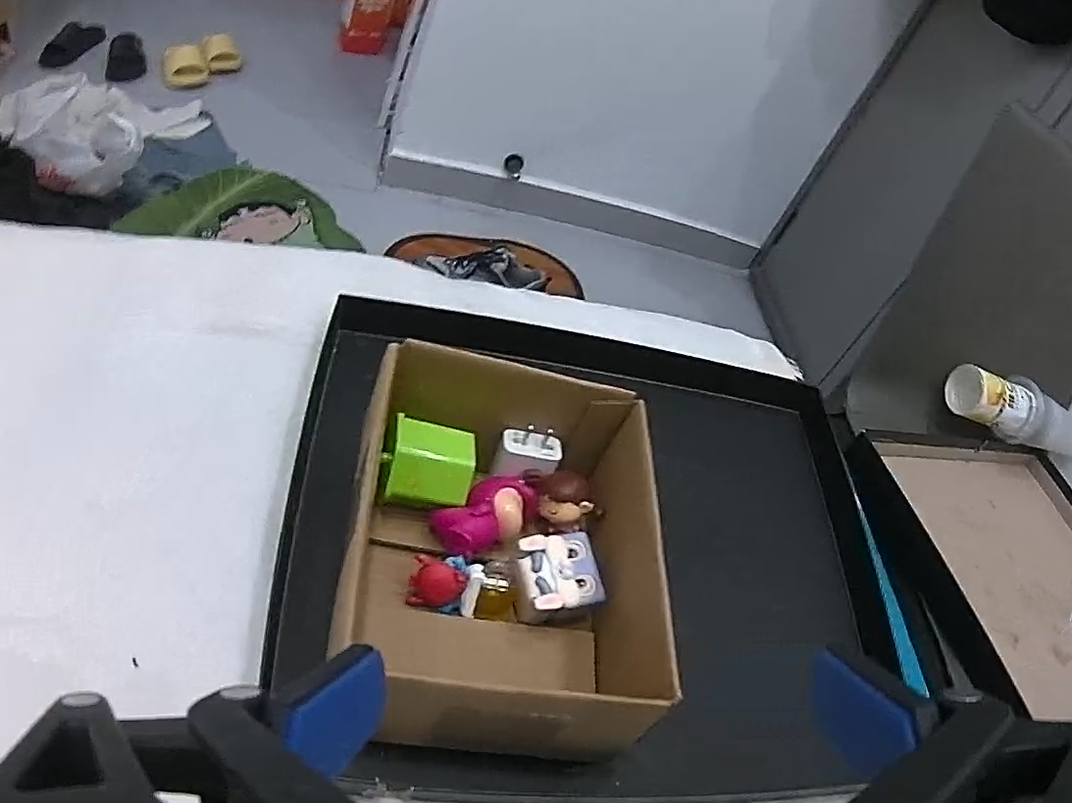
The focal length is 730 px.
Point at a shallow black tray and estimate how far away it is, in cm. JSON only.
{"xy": [766, 550], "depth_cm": 54.1}
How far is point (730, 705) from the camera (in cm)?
45.0
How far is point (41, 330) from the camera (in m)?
0.407
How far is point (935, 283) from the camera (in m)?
0.732
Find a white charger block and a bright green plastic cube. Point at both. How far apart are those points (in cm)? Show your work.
White charger block: pixel (526, 448), depth ≈ 44.5 cm
Bright green plastic cube: pixel (428, 461), depth ≈ 40.8 cm
Offset across the image ≈ 5.3 cm
Depth offset = 44.5 - 40.8 = 3.7 cm
Straight-line distance = √(offset across the image² + depth offset²) = √(5.3² + 3.7²) = 6.5 cm
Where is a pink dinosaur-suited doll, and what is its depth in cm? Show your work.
Position in the image: (499, 510)
Edge pixels: (441, 545), (531, 487)
Apparent size = √((531 - 441)² + (545 - 487)²) = 107 px
True size ≈ 6.5 cm
Depth = focal length · true size / apparent size = 730 · 6.5 / 107 = 44.3 cm
